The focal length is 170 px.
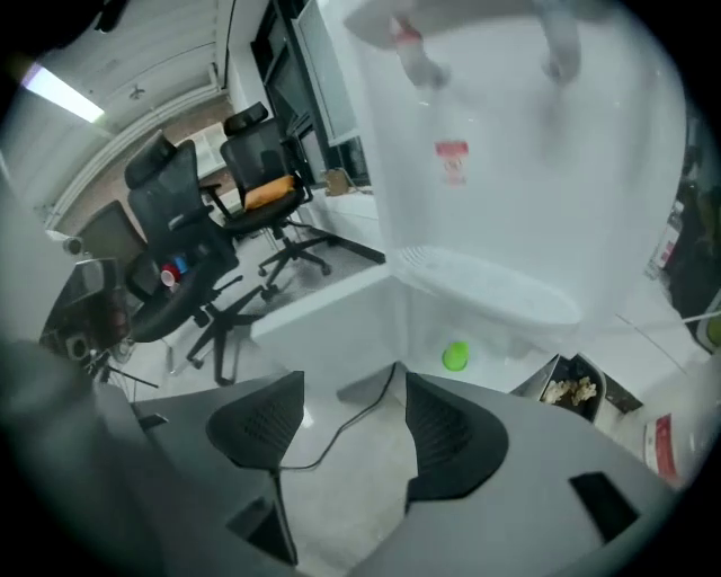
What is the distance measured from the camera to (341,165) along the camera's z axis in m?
1.26

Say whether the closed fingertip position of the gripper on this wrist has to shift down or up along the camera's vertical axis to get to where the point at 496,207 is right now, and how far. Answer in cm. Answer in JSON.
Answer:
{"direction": "up", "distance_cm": 13.7}

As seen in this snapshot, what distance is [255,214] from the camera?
80.4cm

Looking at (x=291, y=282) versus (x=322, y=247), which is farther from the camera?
(x=322, y=247)

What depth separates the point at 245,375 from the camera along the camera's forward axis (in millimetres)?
629

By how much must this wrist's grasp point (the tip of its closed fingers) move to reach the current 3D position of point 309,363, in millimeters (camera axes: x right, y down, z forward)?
(-95, 99, 226)

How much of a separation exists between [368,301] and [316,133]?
1535 millimetres

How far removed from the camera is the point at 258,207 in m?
0.92

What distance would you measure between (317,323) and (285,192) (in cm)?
101.5

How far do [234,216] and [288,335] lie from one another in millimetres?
1052

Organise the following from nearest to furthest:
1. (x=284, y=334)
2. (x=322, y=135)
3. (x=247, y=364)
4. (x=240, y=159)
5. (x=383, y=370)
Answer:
1. (x=284, y=334)
2. (x=383, y=370)
3. (x=247, y=364)
4. (x=240, y=159)
5. (x=322, y=135)

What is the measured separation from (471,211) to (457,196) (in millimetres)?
22

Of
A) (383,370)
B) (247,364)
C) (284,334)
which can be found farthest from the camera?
(247,364)

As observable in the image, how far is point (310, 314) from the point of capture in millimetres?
264

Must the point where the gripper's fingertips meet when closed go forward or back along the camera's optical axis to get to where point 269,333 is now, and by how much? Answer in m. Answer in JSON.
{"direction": "forward", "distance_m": 0.144}

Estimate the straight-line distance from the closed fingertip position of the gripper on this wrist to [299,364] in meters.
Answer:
0.26

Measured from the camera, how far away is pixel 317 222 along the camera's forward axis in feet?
4.58

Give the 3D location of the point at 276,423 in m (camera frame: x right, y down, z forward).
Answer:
(-0.040, 0.065, 0.066)

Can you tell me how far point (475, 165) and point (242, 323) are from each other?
1.00 m

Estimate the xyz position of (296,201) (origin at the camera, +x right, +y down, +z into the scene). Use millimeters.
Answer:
(-307, -446, 768)

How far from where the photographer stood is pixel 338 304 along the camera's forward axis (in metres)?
0.28

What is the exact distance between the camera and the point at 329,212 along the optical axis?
114.1cm

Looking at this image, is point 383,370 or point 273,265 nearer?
point 383,370

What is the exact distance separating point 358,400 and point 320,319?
0.32 metres

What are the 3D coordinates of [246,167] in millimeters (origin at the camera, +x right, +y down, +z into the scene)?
(-786, -864, 915)

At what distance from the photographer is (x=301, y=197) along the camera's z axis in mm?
790
